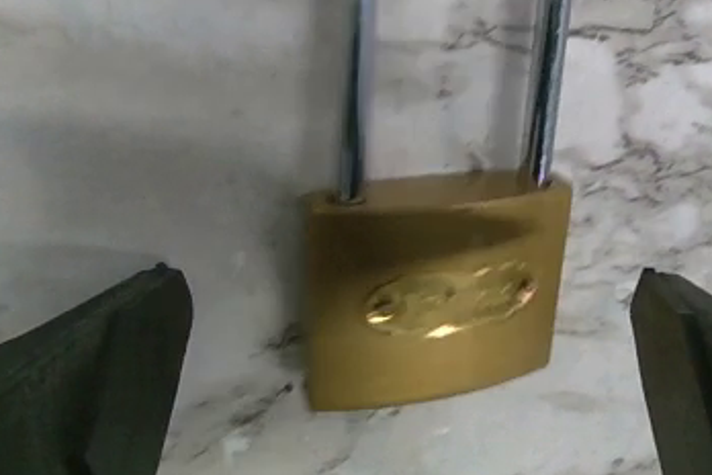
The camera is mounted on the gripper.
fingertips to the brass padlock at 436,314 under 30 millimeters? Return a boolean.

true

